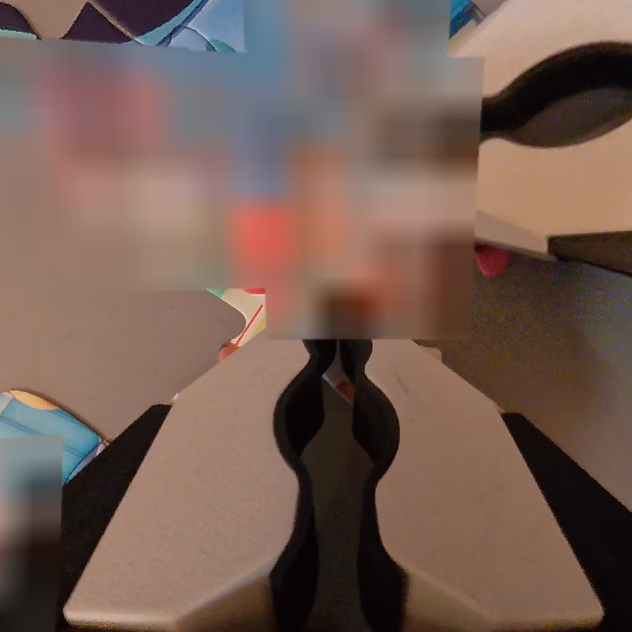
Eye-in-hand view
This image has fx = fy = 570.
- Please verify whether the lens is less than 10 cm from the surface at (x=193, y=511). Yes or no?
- yes
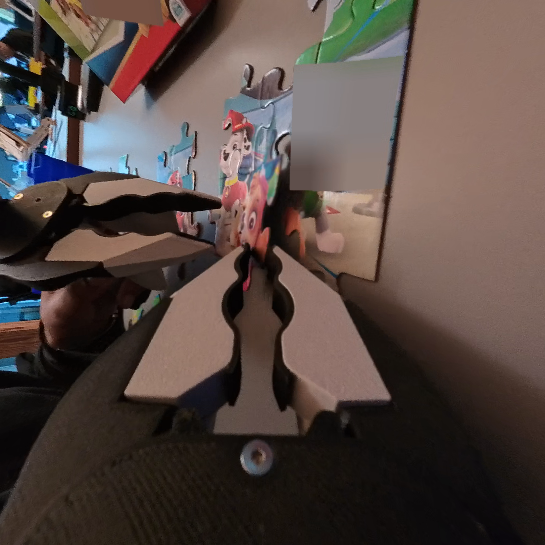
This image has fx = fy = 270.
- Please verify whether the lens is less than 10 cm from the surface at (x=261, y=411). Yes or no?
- no
